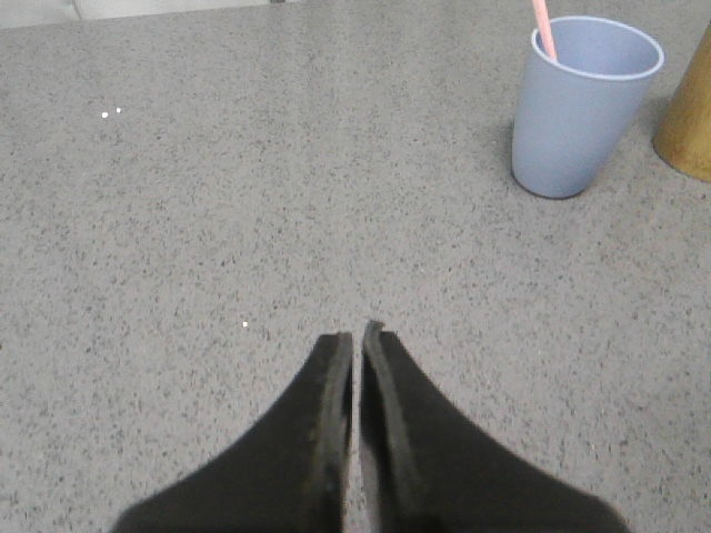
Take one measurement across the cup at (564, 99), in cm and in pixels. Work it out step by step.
True size ≈ 7.0 cm
Edge pixels: (523, 77), (622, 131)
Apparent size = sqrt((622 - 523)^2 + (131 - 77)^2) = 113 px
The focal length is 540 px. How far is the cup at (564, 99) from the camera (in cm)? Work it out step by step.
Depth = focal length * true size / apparent size = 540 * 7.0 / 113 = 33.5 cm
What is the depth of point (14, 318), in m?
0.315
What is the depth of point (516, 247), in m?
0.362
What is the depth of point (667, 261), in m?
0.356
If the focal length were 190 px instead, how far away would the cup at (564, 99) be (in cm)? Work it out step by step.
Depth = focal length * true size / apparent size = 190 * 7.0 / 113 = 11.8 cm
